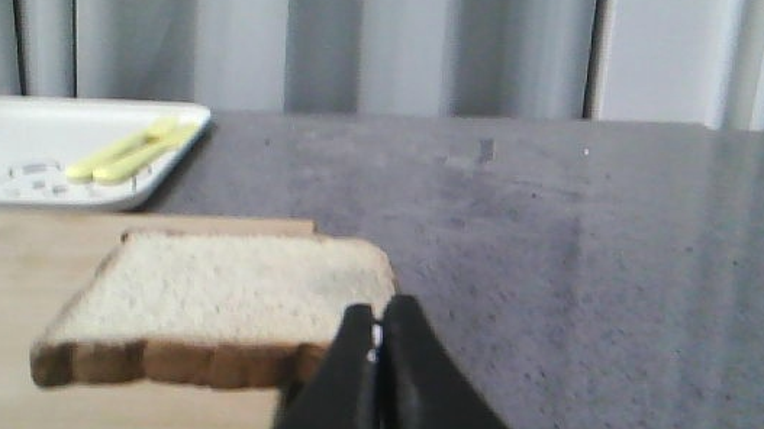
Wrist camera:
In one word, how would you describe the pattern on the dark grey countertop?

Speckled

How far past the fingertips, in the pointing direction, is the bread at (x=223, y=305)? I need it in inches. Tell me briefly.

6.4 in from the fingertips.

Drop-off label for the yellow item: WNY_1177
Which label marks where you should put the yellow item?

The yellow item should go to the spot labelled WNY_1177.

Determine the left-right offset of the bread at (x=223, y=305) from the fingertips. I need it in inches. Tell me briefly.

2.7 in to the left, approximately.

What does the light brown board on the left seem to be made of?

Wood

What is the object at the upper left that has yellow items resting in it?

It is a white tray with a raised rim.

